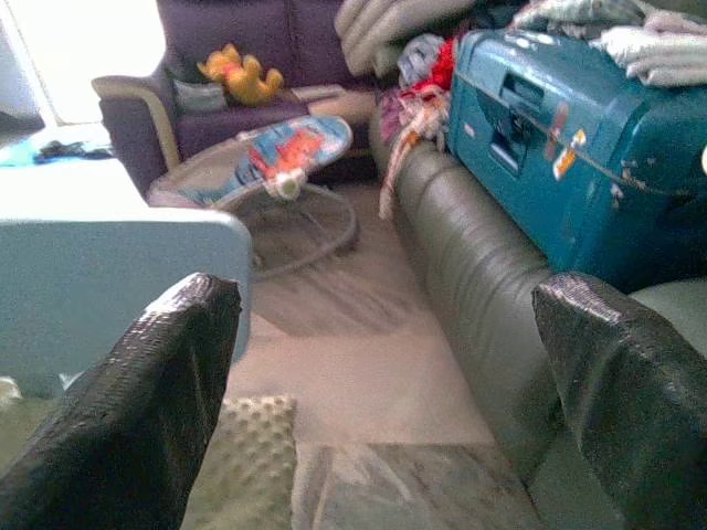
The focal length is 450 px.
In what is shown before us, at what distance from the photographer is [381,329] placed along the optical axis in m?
1.202

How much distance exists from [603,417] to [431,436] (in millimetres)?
949

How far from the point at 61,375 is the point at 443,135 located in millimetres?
895

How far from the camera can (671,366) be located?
6.5cm

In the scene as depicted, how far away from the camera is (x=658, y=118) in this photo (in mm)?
498

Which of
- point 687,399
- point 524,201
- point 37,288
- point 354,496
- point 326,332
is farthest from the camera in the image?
point 326,332

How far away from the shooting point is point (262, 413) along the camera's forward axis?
0.538 metres

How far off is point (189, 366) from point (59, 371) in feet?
1.874

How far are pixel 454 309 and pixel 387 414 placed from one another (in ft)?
0.974

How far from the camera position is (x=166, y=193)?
4.605 feet

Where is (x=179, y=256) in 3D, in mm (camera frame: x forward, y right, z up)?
(475, -185, 4)

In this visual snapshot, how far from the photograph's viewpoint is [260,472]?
1.572 feet

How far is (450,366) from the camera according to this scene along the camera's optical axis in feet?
3.601

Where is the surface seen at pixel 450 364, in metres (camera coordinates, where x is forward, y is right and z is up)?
(1.100, 0.231, -0.255)

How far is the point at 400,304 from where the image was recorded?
127.9 cm

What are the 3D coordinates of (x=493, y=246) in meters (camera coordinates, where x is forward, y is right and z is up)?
(0.778, 0.237, 0.023)

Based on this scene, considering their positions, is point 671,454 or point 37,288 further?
point 37,288

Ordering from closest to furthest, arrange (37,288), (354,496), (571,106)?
(37,288) < (571,106) < (354,496)

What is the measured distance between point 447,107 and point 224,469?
95.6 cm

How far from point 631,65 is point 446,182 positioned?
17.61 inches

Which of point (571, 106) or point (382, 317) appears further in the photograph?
point (382, 317)

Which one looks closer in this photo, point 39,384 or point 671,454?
point 671,454

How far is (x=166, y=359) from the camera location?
0.219 feet
